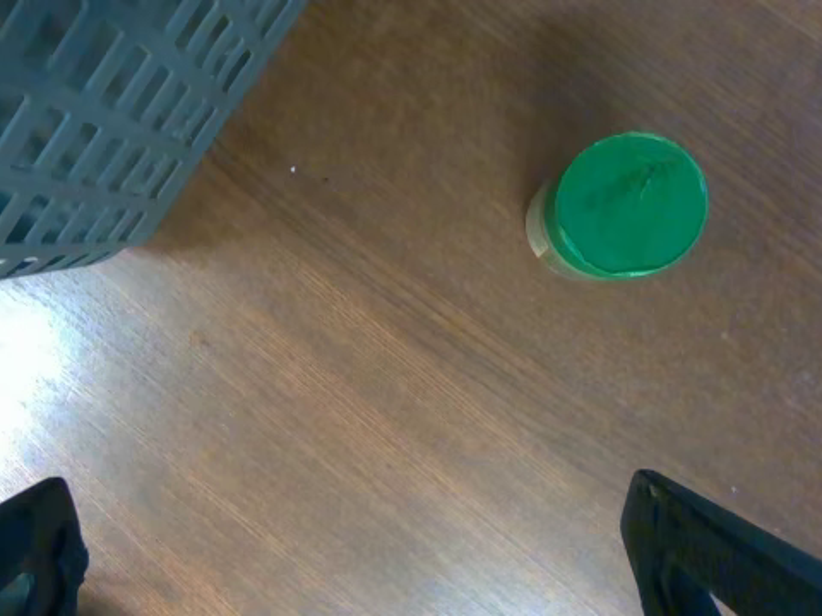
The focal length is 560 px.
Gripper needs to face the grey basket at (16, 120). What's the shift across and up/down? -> Left 11.2cm and up 4.8cm.
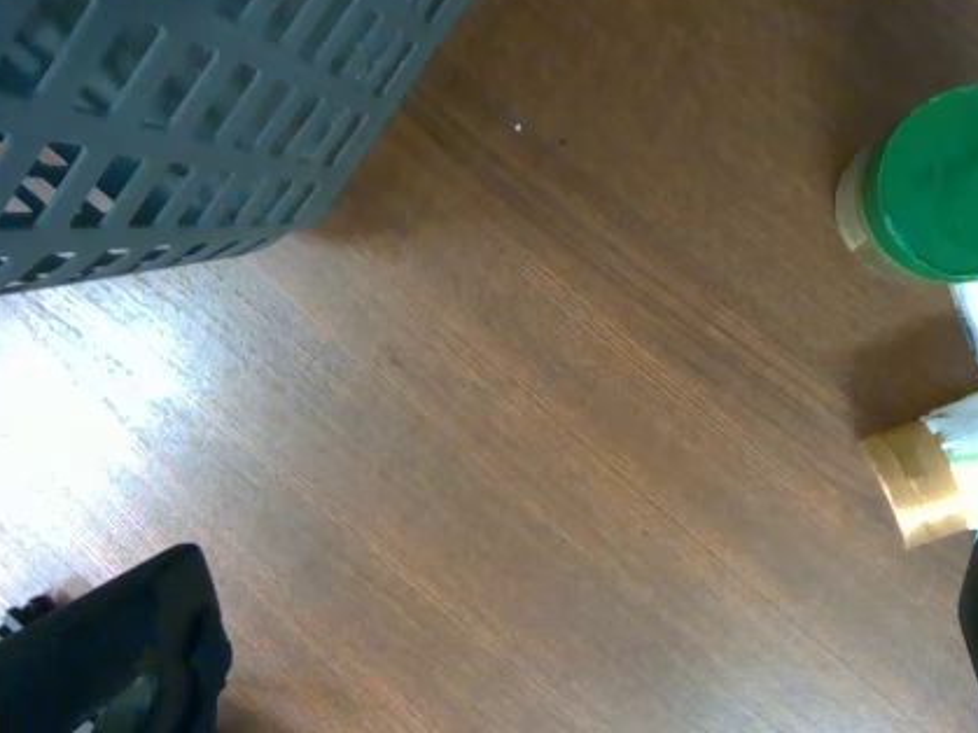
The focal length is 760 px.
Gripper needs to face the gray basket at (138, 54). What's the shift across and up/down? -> Left 10.9cm and up 4.9cm.
